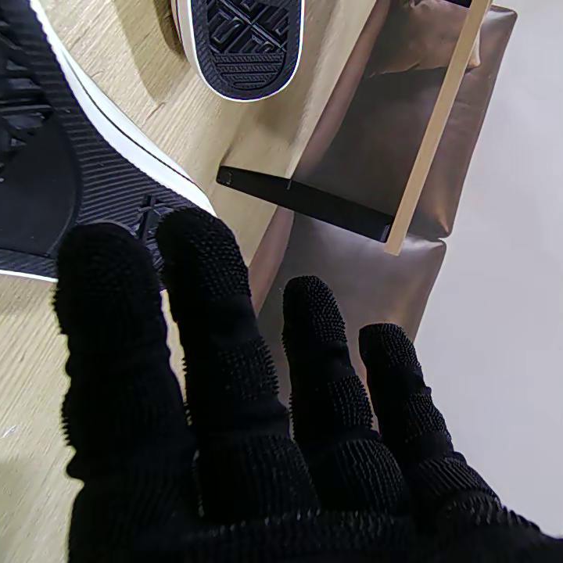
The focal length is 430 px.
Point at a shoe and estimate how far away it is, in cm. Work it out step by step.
Position in the image: (242, 34)
Edge pixels: (184, 50), (300, 50)
Apparent size = 300 − 184 = 116 px
Physical size ≈ 6.5 cm
Distance from the camera = focal length × physical size ÷ apparent size = 430 × 6.5 ÷ 116 = 24.1 cm
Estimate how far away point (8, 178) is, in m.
0.119
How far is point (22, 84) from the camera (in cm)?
10.6
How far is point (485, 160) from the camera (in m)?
0.561
